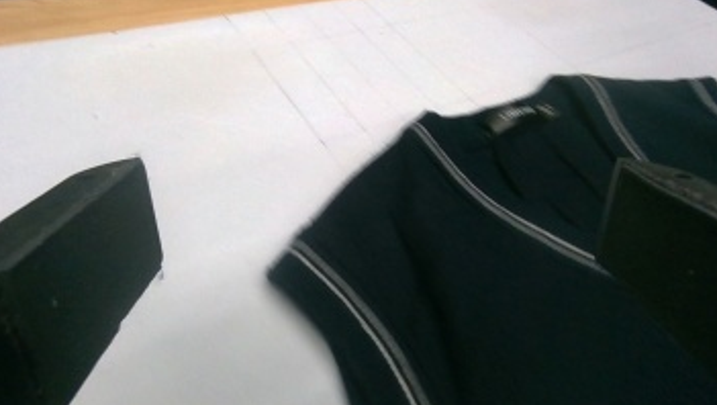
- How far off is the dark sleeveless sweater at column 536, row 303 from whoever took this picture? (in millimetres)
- The dark sleeveless sweater at column 536, row 303 sits about 211 millimetres away.
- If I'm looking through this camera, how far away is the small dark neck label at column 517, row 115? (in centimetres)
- Depth: 30.4 centimetres.
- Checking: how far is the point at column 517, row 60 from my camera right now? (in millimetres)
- Around 366 millimetres.
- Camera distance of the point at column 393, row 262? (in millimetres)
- Maybe 211 millimetres.
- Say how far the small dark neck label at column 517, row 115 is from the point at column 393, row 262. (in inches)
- It comes to 6.2 inches.
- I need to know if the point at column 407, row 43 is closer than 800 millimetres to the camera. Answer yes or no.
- Yes.
